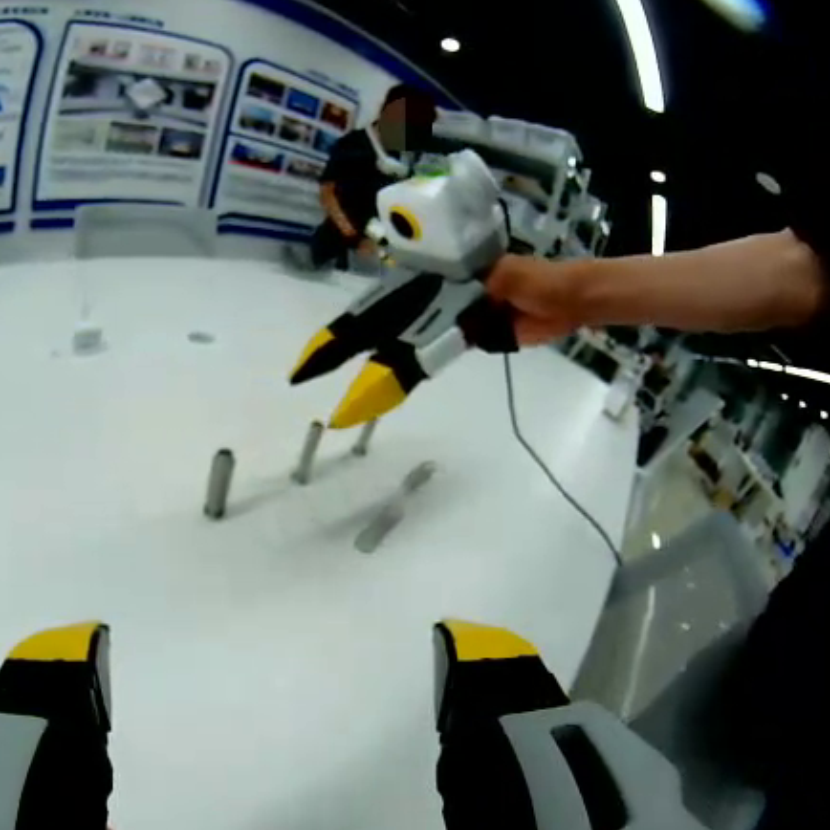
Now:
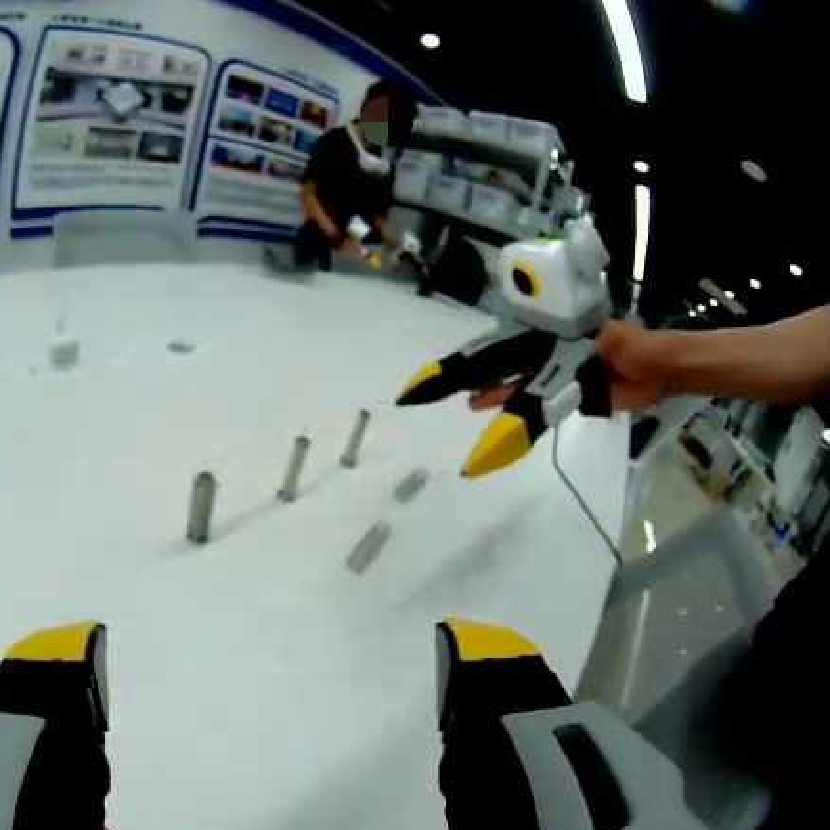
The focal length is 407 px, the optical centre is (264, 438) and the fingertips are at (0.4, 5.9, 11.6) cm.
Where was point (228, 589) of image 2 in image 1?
[240, 570]
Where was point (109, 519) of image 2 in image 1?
[128, 495]
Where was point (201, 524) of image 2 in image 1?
[218, 501]
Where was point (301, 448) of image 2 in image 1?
[315, 432]
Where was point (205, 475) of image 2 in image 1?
[224, 451]
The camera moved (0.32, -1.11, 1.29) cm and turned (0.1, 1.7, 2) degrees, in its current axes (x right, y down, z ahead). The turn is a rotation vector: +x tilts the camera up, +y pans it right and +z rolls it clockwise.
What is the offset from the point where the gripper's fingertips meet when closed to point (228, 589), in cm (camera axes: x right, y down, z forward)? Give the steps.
Same point in image 1: (240, 570)
Lens distortion: too large to triangulate
Estimated depth ≈ 24.9 cm
Right of the camera ≈ -2.3 cm
Down from the camera ≈ 9.8 cm
Offset = (right, down, depth) − fingertips = (-2.3, 9.8, 24.9) − (0.4, 5.9, 11.6) = (-2.7, 3.9, 13.3) cm
Between the fingers? no
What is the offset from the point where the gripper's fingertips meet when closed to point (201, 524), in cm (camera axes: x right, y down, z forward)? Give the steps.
Same point in image 1: (218, 501)
Lens distortion: small
With the camera's turn undone = (218, 501) rotated by (-0.1, -1.7, -2) degrees = (208, 504)
Shift in y = 504 − 524 = -20 px
Pixels from centre = 504 − 438 = 66 px
Depth = (focal length × move down − pixels from centre × move ahead) / shift = (407 × (-1.11) − 66 × 1.29) / (-20) = (-451.77 − 85.14) / (-20) = -536.91 / (-20) = 26.8 cm
Right of the camera ≈ -4.3 cm
Down from the camera ≈ 5.9 cm
Offset = (right, down, depth) − fingertips = (-4.3, 5.9, 26.8) − (0.4, 5.9, 11.6) = (-4.7, 0.0, 15.2) cm
Between the fingers? no
